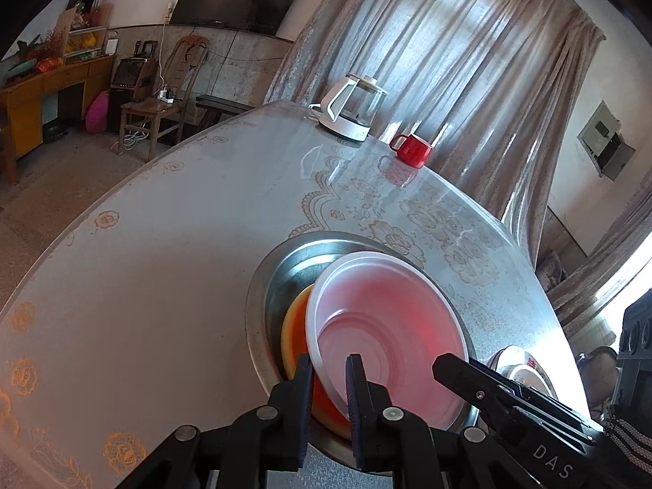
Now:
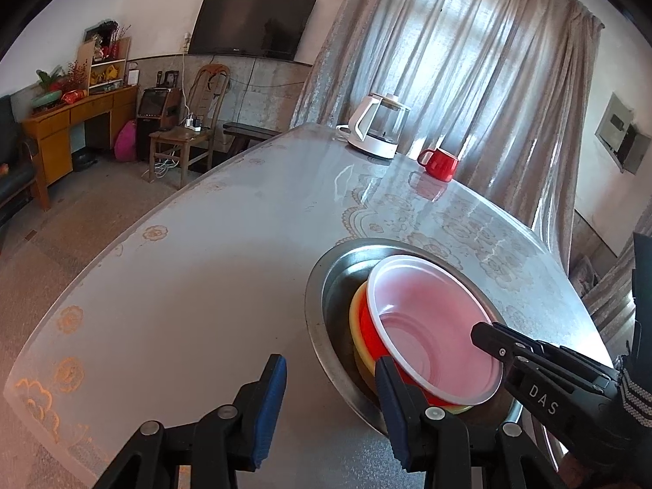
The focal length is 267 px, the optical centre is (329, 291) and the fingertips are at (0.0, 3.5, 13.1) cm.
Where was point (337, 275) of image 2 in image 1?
[284, 273]
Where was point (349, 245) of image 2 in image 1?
[303, 239]
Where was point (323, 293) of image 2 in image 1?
[267, 294]
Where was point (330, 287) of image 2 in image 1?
[274, 286]
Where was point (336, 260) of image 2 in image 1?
[286, 256]
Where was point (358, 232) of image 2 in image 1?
[318, 219]
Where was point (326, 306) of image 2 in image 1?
[268, 307]
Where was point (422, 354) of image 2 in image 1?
[381, 356]
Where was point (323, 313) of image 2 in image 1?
[265, 317]
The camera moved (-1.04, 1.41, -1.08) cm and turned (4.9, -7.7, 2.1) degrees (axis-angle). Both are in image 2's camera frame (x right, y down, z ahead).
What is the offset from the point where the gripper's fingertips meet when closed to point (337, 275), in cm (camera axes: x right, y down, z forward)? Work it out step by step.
Same point in image 1: (284, 273)
Lens distortion: small
Corrected for the turn = (284, 273) rotated by (-4.9, 7.7, -2.1) degrees = (320, 297)
Disparity in y = 297 − 275 = 22 px
Pixels from centre = 297 − 291 = 6 px
Depth = (focal length × move down − pixels from centre × move ahead) / disparity = (267 × 1.41 − 6 × (-1.08)) / 22 = (376.47 − (-6.48)) / 22 = 382.95 / 22 = 17.4 cm
Right of the camera = (x − centre x) × depth / focal length = (337 − 329) × 17.4 / 267 = 0.5 cm
Down from the camera = (y − centre y) × depth / focal length = (275 − 291) × 17.4 / 267 = -1.0 cm
From the fingertips = (right, down, depth) − fingertips = (0.5, -1.0, 17.4) − (0.0, 3.5, 13.1) = (0.5, -4.5, 4.3) cm
Would closing now pinch that exact spot? no
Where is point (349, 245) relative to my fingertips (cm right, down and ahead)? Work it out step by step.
Same point in image 1: (303, 239)
Lens distortion: small
Corrected for the turn = (303, 239) rotated by (-4.9, 7.7, -2.1) degrees = (338, 263)
Disparity in y = 263 − 245 = 18 px
Pixels from centre = 263 − 291 = -28 px
Depth = (focal length × move down − pixels from centre × move ahead) / disparity = (267 × 1.41 − (-28) × (-1.08)) / 18 = (376.47 − 30.24) / 18 = 346.23 / 18 = 19.2 cm
Right of the camera = (x − centre x) × depth / focal length = (349 − 329) × 19.2 / 267 = 1.4 cm
Down from the camera = (y − centre y) × depth / focal length = (245 − 291) × 19.2 / 267 = -3.3 cm
From the fingertips = (right, down, depth) − fingertips = (1.4, -3.3, 19.2) − (0.0, 3.5, 13.1) = (1.4, -6.8, 6.1) cm
Would closing now pinch that exact spot? no
